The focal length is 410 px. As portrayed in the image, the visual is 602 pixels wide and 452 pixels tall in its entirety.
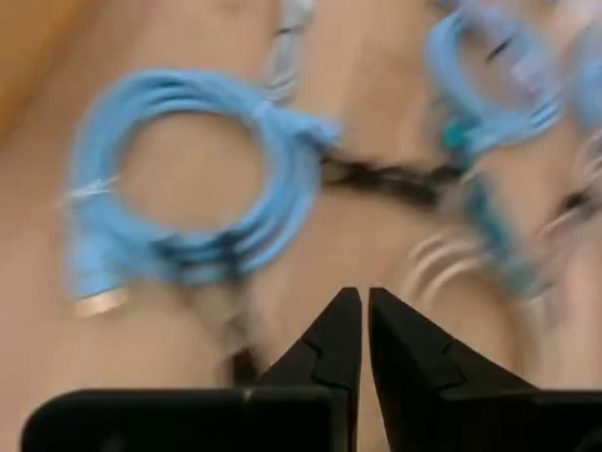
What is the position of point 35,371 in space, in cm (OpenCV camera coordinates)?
(-12.4, 6.8, 19.5)

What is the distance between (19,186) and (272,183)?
0.134 m

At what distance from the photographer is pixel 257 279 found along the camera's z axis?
0.775 feet

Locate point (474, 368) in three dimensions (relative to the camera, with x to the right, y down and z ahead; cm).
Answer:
(2.8, 2.3, 6.2)

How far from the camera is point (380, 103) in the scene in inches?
11.99

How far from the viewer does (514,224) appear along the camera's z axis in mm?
299

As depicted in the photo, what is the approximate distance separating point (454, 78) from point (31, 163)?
0.295 m

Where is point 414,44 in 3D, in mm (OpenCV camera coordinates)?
(96, -152, 336)

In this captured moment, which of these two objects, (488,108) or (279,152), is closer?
(279,152)

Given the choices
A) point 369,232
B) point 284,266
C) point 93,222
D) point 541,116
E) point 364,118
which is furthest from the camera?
point 541,116

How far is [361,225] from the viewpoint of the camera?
0.265 meters

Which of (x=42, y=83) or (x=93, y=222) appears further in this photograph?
(x=42, y=83)

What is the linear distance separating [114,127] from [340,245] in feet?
0.481

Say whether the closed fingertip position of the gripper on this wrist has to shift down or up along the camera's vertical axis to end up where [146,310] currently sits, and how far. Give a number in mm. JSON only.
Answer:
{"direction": "down", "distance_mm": 24}

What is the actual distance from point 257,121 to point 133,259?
0.110m

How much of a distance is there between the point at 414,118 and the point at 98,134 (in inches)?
8.49

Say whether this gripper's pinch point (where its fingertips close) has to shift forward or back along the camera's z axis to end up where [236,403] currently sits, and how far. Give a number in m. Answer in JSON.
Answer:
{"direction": "back", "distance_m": 0.073}

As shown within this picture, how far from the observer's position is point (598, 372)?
0.273 meters

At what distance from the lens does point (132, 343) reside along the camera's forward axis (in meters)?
0.209

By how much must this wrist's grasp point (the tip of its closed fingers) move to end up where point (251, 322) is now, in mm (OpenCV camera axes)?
(-44, 33, 119)

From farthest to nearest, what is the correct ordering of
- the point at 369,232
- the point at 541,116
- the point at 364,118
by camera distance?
the point at 541,116, the point at 364,118, the point at 369,232

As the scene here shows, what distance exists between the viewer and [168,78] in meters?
0.246

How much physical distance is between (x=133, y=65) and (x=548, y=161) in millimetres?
326

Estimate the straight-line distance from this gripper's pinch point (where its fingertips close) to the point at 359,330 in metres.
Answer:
0.030

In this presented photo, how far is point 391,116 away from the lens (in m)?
0.303

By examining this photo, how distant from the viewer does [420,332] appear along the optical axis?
3.03 inches

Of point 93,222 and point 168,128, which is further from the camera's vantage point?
point 168,128
